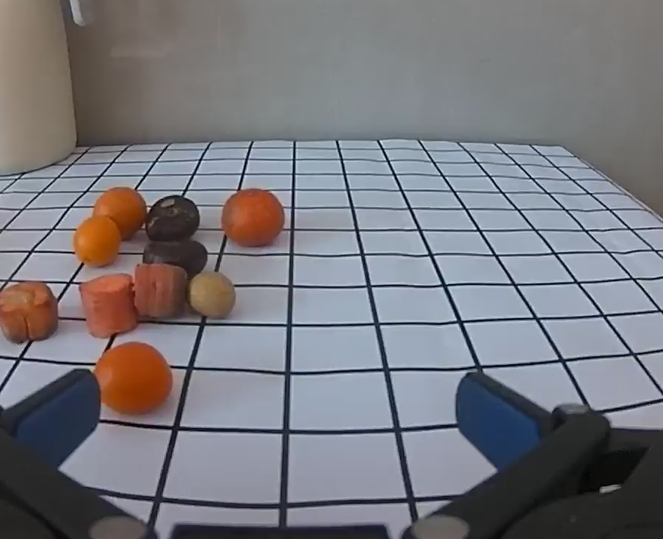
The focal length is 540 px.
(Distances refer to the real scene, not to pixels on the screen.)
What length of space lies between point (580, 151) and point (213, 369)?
1.873ft

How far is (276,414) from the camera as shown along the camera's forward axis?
234 mm

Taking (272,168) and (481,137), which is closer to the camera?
(272,168)

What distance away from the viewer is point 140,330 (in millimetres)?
283

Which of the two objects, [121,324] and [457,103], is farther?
[457,103]

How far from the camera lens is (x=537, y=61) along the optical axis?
1.920 ft

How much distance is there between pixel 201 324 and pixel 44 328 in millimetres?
88

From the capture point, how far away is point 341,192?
47.1cm

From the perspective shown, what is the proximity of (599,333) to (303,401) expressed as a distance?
0.174m

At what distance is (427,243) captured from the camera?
388mm

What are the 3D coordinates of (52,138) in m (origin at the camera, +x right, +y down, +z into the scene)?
(-0.293, -0.137, 0.511)

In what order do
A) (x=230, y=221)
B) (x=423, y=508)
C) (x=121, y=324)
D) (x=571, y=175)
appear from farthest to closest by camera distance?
(x=571, y=175), (x=230, y=221), (x=121, y=324), (x=423, y=508)

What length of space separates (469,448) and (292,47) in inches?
19.07

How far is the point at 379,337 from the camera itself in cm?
28.6

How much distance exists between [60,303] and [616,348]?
32.5cm

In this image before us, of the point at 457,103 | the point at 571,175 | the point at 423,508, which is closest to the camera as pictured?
the point at 423,508

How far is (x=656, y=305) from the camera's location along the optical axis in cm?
31.0

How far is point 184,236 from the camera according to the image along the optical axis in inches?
14.43

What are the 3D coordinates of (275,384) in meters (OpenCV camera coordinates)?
(-0.026, 0.054, 0.252)

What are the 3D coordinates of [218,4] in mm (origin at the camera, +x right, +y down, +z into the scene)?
(-120, -290, 539)

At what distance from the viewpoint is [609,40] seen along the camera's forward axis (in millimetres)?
572

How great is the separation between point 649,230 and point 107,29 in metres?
0.592

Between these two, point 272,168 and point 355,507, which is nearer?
point 355,507
